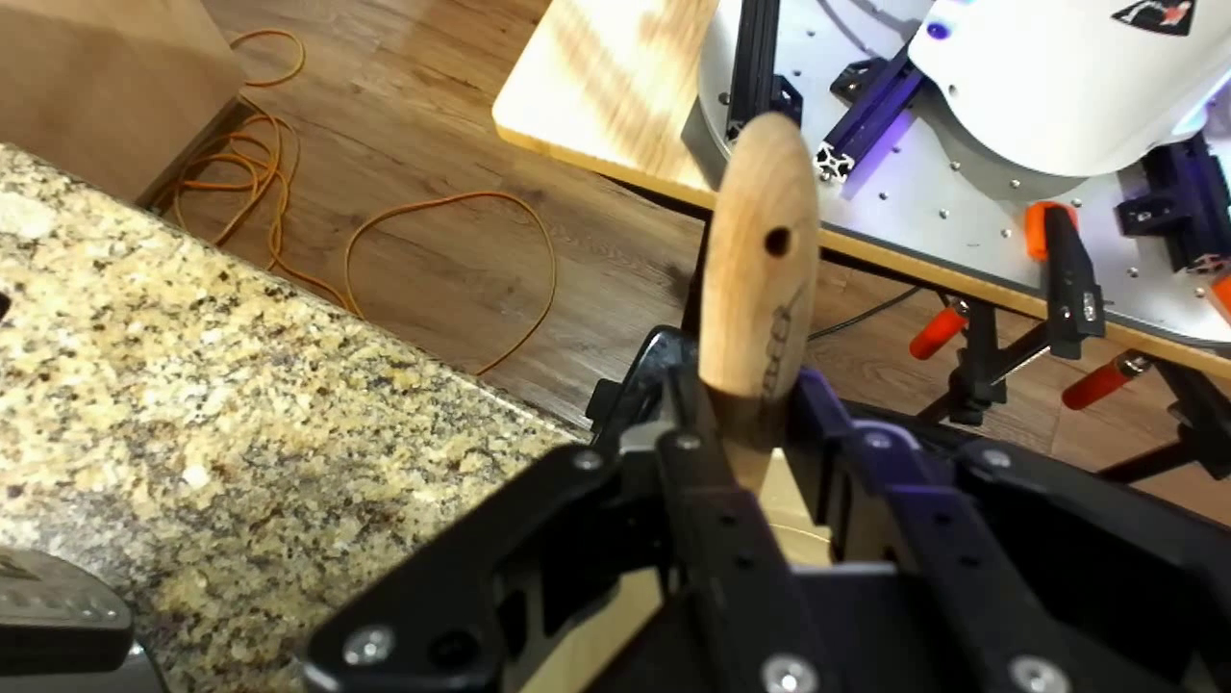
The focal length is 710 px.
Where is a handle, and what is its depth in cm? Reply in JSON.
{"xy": [758, 285], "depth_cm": 14.2}
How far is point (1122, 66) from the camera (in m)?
0.376
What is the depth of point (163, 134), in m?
1.389
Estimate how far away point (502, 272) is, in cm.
145.4
